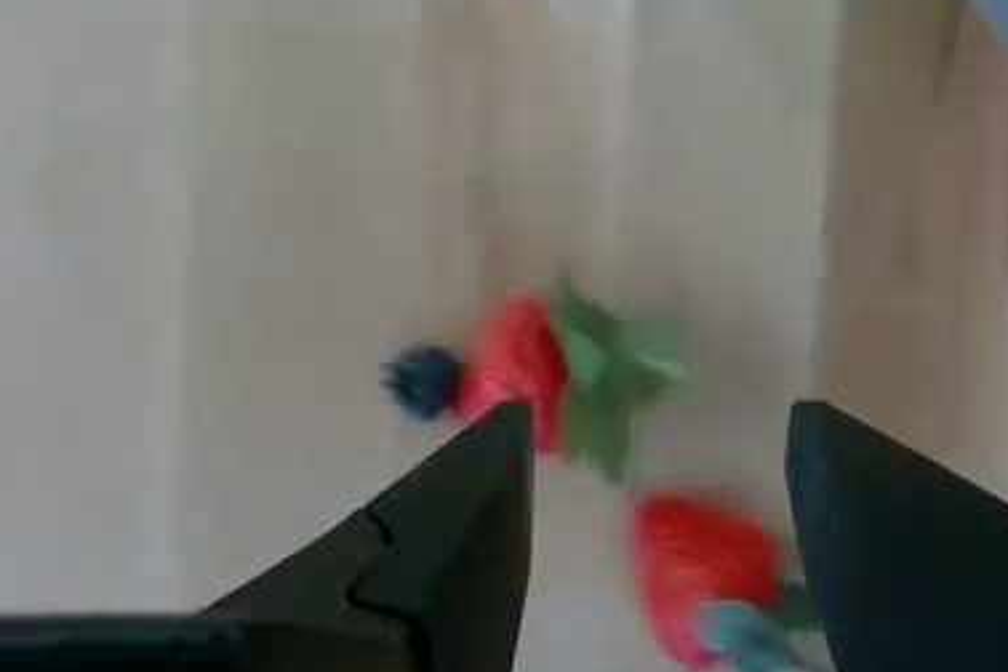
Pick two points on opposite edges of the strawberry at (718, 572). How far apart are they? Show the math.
True size ≈ 3.0 cm
Edge pixels: (640, 591), (778, 558)
Size in pixels = √((778 - 640)² + (591 - 558)²) = 142 px
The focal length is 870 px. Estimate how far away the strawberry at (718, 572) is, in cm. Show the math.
Depth = focal length · true size / size in pixels = 870 · 3.0 / 142 = 18.4 cm
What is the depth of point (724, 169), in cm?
18.9
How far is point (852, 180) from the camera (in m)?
0.190
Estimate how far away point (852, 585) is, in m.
0.087
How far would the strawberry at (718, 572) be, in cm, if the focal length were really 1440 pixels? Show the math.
Depth = focal length · true size / size in pixels = 1440 · 3.0 / 142 = 30.4 cm
